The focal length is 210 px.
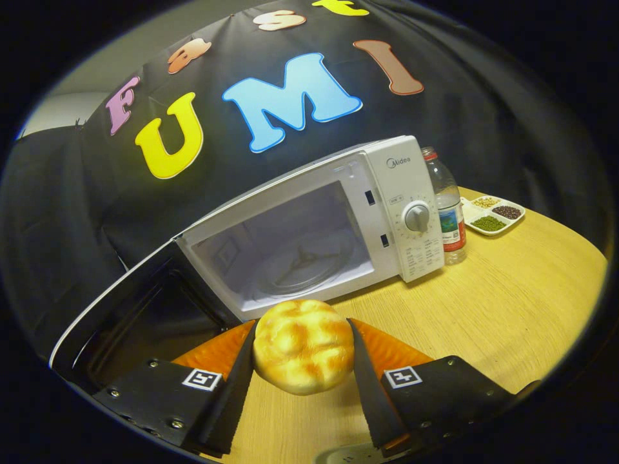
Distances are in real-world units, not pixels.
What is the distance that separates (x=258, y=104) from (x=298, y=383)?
683 millimetres

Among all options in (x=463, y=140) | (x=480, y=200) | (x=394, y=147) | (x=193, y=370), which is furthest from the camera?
(x=463, y=140)

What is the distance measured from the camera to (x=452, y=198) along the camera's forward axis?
0.263 metres

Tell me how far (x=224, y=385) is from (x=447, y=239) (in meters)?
0.352

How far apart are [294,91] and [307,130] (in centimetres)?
15.3

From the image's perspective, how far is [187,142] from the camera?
21.59 inches

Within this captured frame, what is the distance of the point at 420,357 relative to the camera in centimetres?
7.6

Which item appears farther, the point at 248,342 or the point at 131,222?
the point at 131,222

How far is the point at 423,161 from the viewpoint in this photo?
224mm

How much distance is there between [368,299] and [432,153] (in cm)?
27.4

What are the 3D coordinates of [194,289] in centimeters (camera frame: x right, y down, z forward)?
(-18.3, 10.3, 28.9)

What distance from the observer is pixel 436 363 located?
6.1 cm

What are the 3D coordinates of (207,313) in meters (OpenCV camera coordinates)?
(-0.167, 0.152, 0.292)

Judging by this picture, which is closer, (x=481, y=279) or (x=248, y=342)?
(x=248, y=342)

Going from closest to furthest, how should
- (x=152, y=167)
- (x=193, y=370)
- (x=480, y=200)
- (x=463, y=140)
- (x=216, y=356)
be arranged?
(x=193, y=370) < (x=216, y=356) < (x=480, y=200) < (x=463, y=140) < (x=152, y=167)

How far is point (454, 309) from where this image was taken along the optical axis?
0.218 metres

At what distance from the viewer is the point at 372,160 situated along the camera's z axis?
8.87 inches

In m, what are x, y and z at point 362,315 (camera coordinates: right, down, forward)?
(0.081, 0.143, 0.287)

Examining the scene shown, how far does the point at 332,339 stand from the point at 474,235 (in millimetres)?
393

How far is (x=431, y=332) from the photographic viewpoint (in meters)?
0.205

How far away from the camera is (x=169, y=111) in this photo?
0.503m

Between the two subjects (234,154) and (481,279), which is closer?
(481,279)

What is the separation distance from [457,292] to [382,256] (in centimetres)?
13.6
